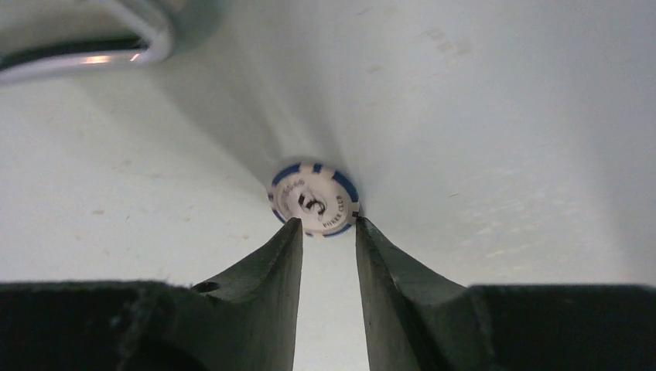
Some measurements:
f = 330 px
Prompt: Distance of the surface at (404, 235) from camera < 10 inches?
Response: yes

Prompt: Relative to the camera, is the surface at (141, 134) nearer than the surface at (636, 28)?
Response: no

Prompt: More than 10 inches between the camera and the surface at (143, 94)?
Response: no

